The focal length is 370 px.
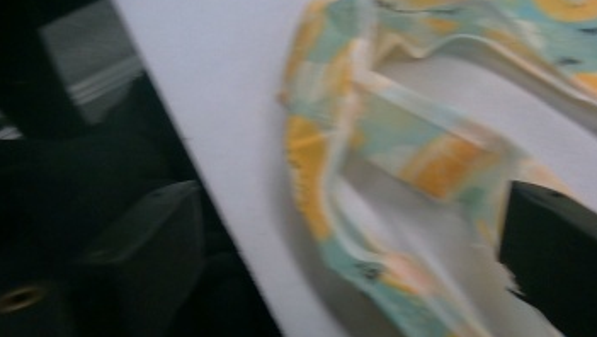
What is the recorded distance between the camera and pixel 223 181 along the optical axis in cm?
16.7

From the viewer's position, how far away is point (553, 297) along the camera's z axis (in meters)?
0.073

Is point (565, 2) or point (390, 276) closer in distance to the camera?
point (390, 276)

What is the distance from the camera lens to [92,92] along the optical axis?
1.132 m

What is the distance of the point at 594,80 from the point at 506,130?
0.048 metres

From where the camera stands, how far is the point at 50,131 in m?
0.431

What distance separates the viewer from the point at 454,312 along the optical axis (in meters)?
0.106

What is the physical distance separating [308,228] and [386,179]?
3.8 centimetres

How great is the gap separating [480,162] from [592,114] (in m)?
0.075

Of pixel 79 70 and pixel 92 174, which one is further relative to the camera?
pixel 79 70

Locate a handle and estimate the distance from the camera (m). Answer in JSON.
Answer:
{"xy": [398, 145], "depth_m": 0.127}

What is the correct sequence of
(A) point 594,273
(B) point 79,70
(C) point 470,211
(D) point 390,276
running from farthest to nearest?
(B) point 79,70 > (C) point 470,211 > (D) point 390,276 > (A) point 594,273

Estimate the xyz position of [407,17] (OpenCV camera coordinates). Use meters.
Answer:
(0.050, -0.070, 0.170)

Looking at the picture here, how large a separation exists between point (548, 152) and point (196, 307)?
0.156 meters

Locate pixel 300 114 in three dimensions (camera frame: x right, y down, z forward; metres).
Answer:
(0.001, -0.020, 0.136)

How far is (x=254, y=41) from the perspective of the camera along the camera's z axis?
213 millimetres

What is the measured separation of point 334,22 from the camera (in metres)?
0.143

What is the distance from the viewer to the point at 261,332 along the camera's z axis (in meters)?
0.136
